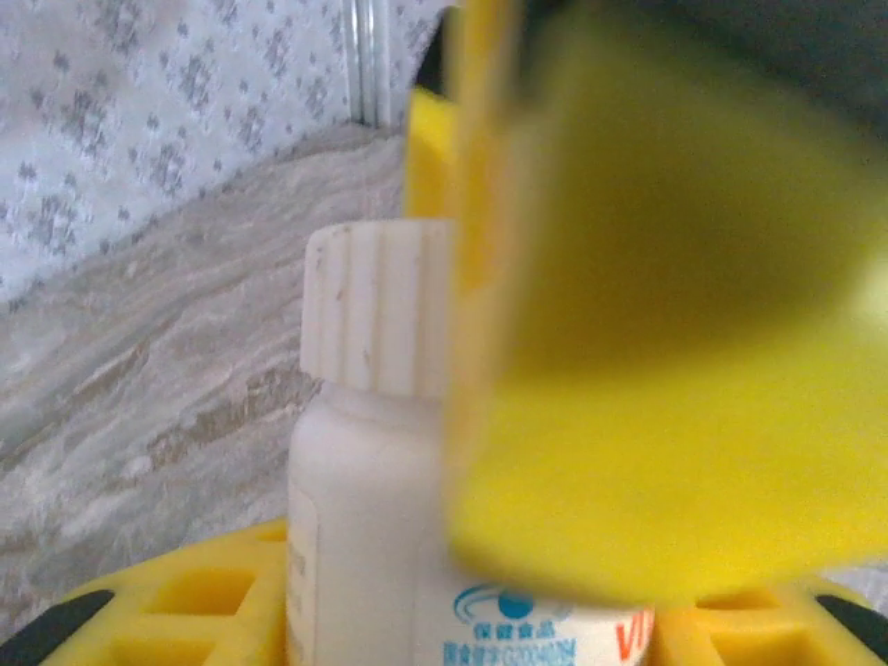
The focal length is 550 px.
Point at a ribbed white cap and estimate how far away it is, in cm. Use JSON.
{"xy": [378, 276], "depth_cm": 4.7}
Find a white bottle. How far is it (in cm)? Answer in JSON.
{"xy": [378, 595], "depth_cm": 4.8}
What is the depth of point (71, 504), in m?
0.300
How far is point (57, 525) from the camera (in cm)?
29.2
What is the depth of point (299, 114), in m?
0.658
